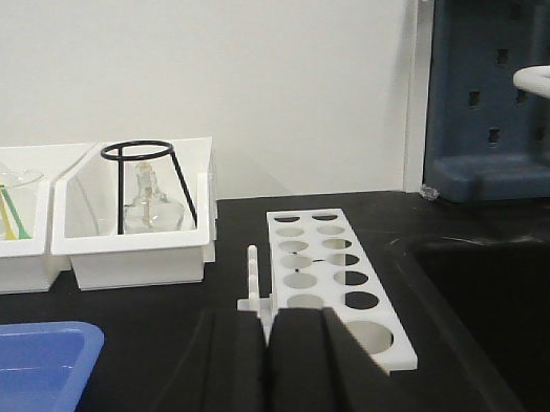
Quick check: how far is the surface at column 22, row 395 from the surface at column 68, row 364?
Straight line: 1.6 in.
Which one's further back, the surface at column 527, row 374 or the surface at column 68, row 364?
I'd go with the surface at column 527, row 374.
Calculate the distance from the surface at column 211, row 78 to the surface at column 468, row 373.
~20.8 in
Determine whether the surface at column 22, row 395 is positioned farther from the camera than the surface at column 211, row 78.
No
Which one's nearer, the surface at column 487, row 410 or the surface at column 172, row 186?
Should be the surface at column 487, row 410.
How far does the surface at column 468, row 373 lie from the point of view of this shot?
About 16.0 in from the camera.
